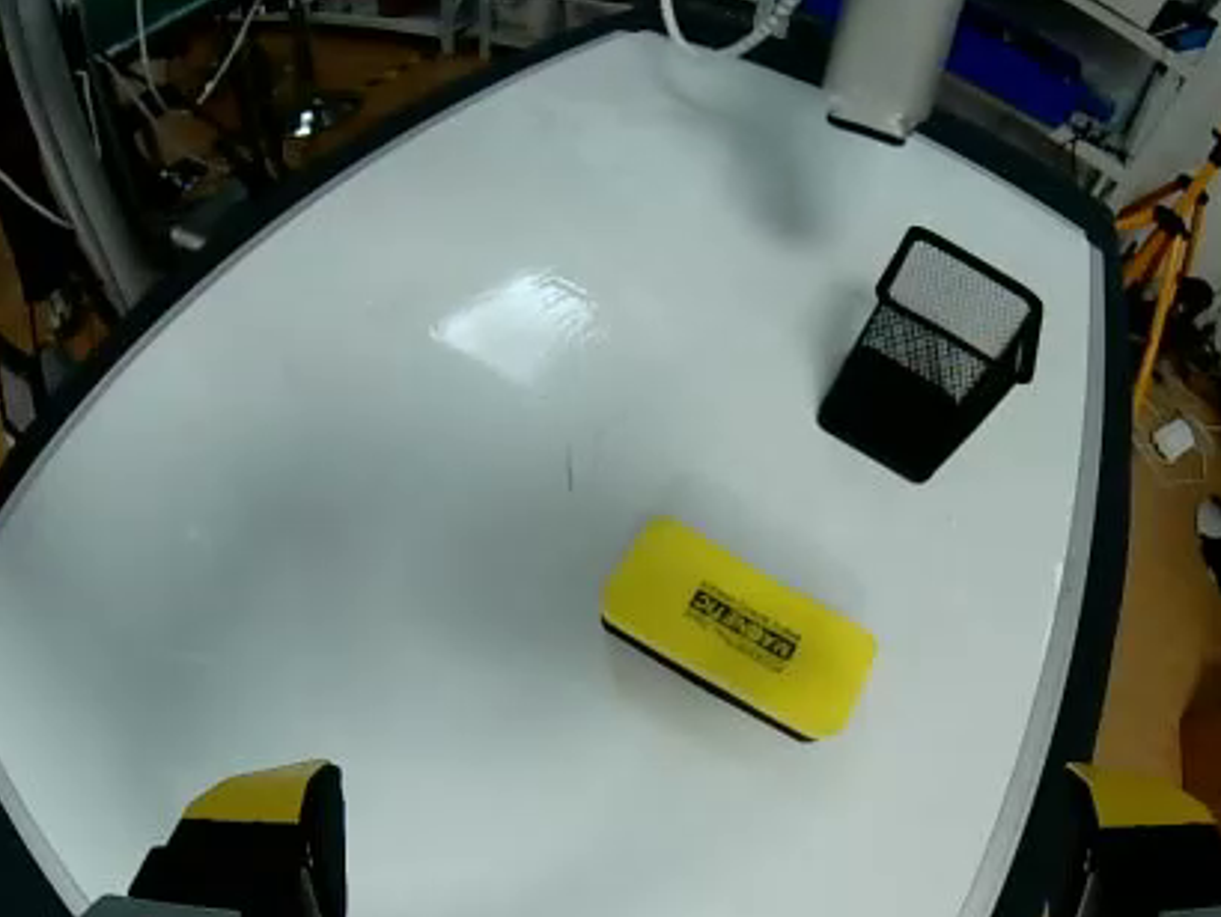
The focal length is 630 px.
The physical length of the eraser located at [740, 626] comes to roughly 111 millimetres.
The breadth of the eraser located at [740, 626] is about 51 millimetres.
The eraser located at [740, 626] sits 243 millimetres from the camera.
